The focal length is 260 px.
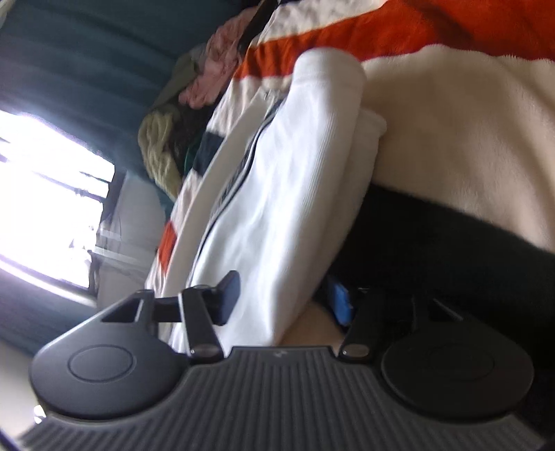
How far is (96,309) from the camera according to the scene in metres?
1.458

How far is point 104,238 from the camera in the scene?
1.350 metres

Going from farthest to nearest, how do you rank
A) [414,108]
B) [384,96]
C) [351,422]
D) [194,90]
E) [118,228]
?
[118,228] > [194,90] > [384,96] > [414,108] > [351,422]

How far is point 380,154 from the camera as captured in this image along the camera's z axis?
152 millimetres

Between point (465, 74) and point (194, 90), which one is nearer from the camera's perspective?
point (465, 74)

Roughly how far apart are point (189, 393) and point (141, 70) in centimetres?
168.8

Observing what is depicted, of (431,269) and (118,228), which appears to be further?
(118,228)

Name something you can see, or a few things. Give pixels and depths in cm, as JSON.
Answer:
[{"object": "blanket", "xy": [451, 121], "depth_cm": 11.3}]

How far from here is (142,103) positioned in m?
1.261

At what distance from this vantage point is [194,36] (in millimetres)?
1285

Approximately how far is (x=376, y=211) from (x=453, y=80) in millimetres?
97

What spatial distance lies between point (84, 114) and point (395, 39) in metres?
1.631

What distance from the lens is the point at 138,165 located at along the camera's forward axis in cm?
131.7

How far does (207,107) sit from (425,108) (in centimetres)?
111.3

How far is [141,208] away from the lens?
1.476 metres

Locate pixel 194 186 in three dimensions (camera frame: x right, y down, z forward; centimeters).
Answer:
(-16.6, -5.5, 46.6)

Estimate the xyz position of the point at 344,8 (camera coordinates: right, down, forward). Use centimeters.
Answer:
(8.1, -27.1, 24.9)

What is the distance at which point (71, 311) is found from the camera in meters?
1.324
